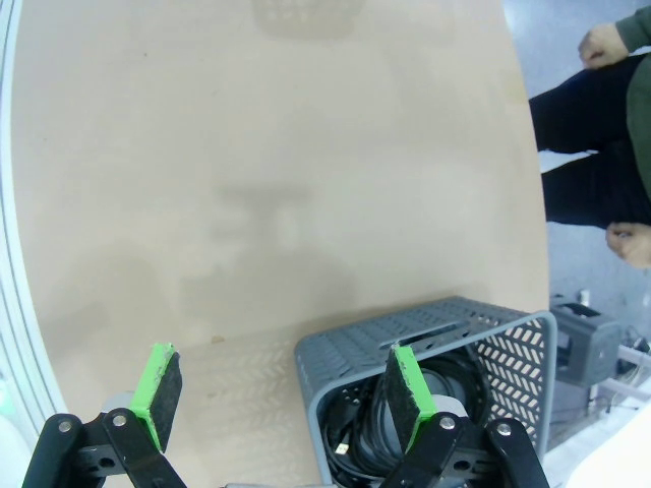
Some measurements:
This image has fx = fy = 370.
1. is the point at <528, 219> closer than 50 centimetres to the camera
yes
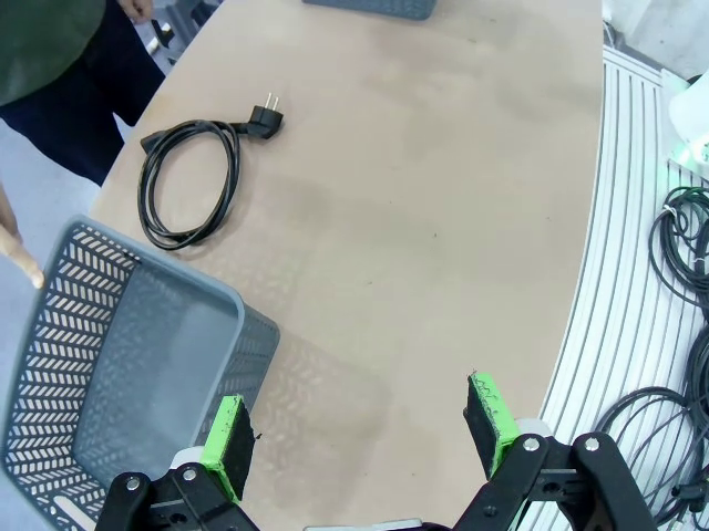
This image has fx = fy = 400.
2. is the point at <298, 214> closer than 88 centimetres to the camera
yes
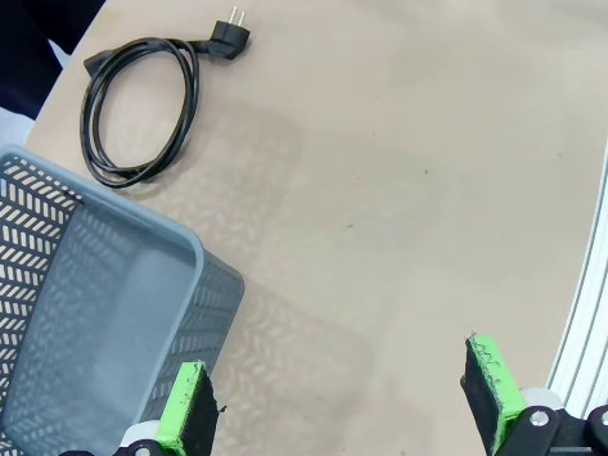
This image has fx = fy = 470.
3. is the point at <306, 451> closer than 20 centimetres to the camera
no
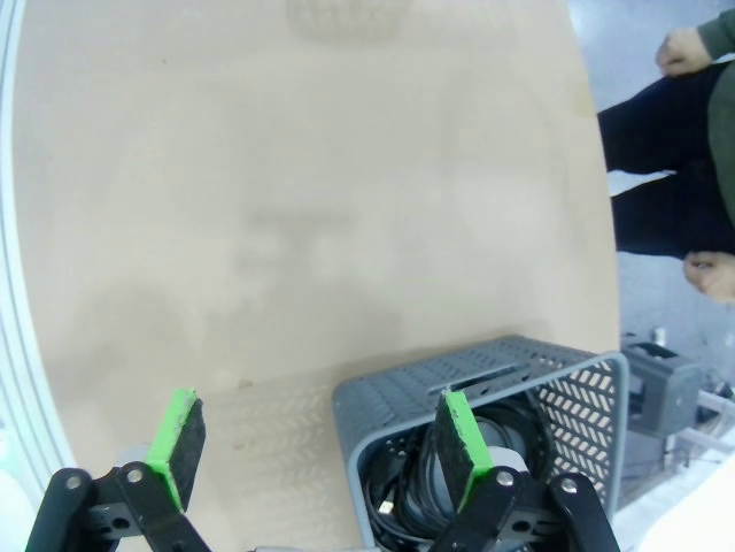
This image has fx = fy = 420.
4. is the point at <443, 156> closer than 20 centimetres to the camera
no
